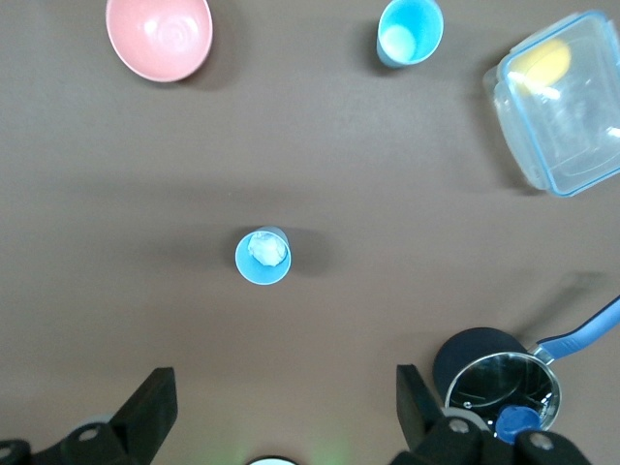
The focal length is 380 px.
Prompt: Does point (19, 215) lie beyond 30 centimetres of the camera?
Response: yes

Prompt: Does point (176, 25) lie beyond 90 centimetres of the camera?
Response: no

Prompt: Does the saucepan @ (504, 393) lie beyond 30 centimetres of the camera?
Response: yes

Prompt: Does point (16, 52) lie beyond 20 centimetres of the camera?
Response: yes

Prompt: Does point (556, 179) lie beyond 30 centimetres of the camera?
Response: yes

